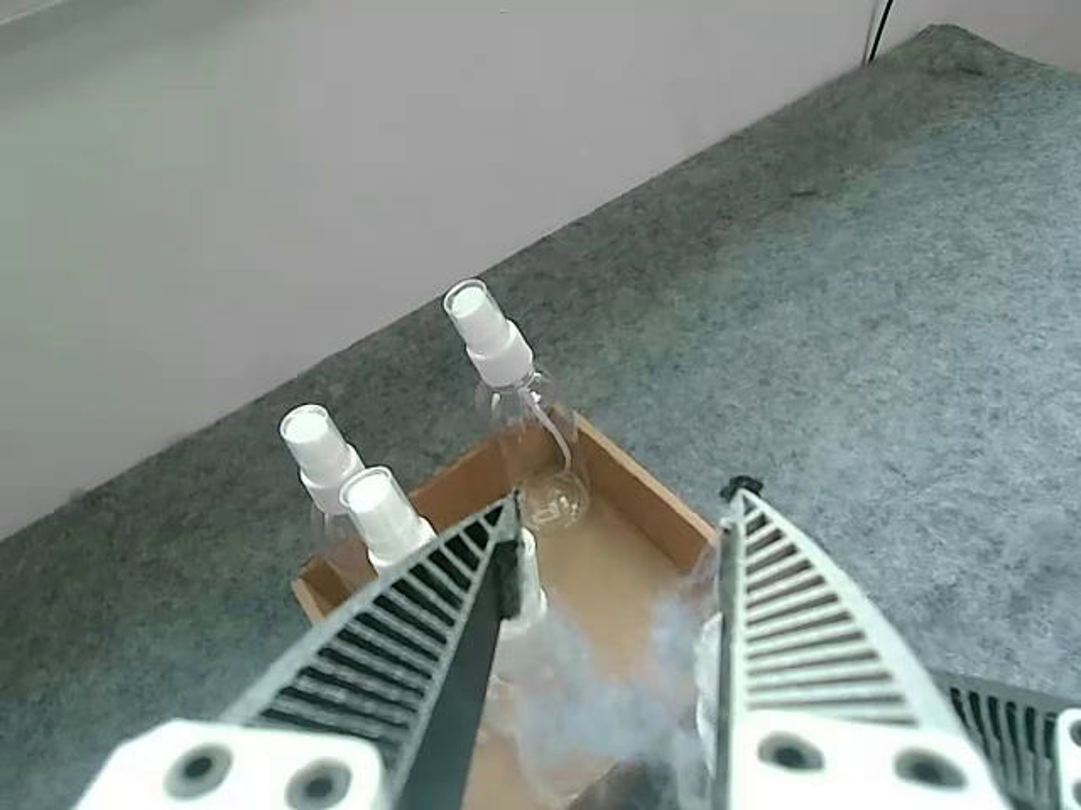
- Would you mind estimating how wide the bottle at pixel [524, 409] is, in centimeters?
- 3.5 cm wide.
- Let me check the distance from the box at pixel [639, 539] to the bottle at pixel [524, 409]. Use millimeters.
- Looks like 96 mm.
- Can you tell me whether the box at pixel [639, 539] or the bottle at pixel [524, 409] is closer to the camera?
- Pretty sure it's the bottle.
